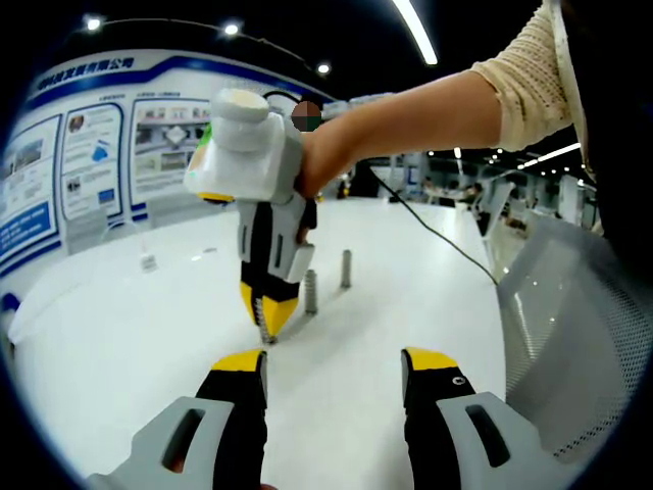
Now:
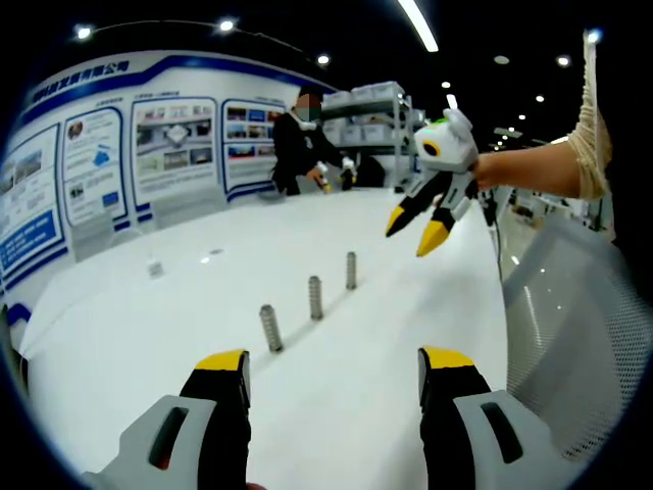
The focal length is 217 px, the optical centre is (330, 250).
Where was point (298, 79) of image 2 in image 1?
[297, 87]
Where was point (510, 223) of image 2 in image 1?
[503, 235]
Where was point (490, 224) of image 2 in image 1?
[483, 234]
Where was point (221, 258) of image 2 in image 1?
[215, 257]
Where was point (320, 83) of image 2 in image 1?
[319, 92]
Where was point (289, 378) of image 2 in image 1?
[282, 370]
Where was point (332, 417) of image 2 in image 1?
[327, 410]
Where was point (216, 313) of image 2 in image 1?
[209, 307]
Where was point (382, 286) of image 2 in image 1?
[376, 285]
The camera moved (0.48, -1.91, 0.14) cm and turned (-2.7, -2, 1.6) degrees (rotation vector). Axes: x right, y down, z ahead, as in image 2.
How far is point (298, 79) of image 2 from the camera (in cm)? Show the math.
In image 1: (297, 87)
Lens distortion: too large to triangulate
Depth: about 238.3 cm
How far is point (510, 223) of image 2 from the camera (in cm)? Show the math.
In image 1: (503, 235)
Lens distortion: too large to triangulate
Depth: about 344.8 cm
